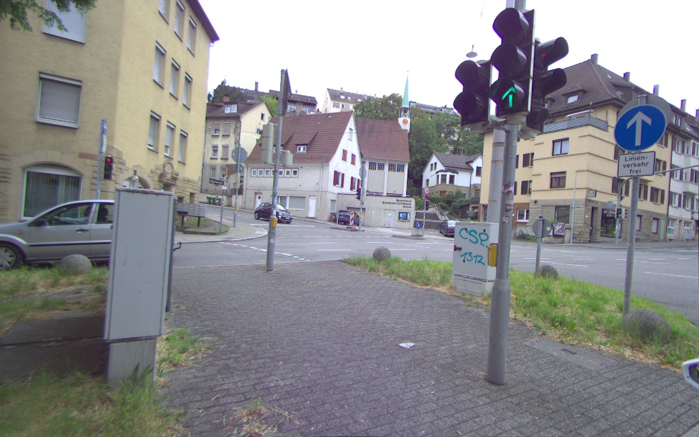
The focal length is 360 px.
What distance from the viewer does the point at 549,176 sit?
3482 centimetres

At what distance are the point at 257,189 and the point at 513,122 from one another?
140 feet

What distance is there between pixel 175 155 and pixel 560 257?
20.1 meters

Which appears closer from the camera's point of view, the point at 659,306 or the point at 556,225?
the point at 659,306

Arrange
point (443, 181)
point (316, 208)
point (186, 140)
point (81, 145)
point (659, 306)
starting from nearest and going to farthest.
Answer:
point (659, 306)
point (81, 145)
point (186, 140)
point (316, 208)
point (443, 181)

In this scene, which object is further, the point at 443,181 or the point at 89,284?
the point at 443,181

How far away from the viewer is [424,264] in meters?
9.07

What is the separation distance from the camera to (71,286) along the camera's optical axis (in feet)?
18.3

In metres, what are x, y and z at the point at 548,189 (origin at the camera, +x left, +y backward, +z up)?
(-18.91, -34.57, 2.96)

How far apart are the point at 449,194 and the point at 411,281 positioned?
172 feet

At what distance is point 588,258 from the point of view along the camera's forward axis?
13.7 meters

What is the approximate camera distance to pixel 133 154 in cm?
1631

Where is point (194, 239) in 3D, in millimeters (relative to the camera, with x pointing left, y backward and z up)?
(3970, -9043, -449)

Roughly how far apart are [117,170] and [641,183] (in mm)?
45758

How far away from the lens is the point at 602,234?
33702 millimetres

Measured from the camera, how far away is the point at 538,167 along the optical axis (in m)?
35.6

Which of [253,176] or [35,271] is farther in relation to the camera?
[253,176]

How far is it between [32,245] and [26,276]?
2.70 meters

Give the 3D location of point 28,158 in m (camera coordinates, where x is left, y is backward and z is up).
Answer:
(11.94, -13.22, 2.21)

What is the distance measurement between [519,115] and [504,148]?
0.31 meters

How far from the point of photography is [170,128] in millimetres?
20034

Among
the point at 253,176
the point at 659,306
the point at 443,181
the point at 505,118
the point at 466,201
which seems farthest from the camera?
the point at 443,181

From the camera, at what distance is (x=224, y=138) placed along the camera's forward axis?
47.8m
